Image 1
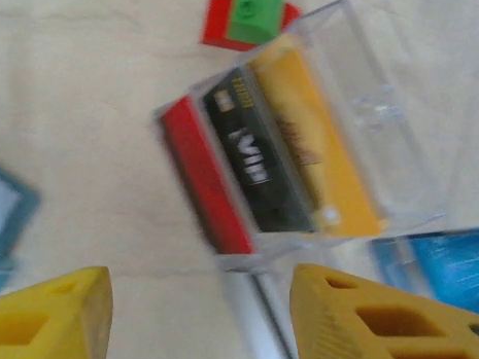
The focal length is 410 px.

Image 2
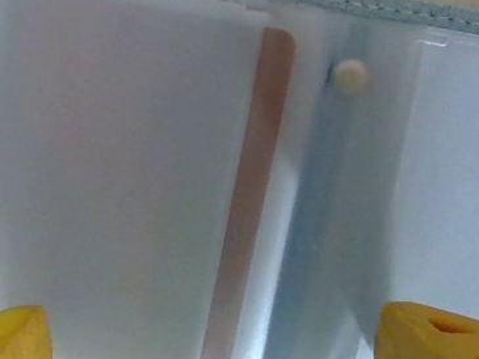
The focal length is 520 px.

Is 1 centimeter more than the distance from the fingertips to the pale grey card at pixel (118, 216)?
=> No
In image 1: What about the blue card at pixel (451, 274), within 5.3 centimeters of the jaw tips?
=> No
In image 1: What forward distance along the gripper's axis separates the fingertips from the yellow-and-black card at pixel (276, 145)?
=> 10.1 centimeters
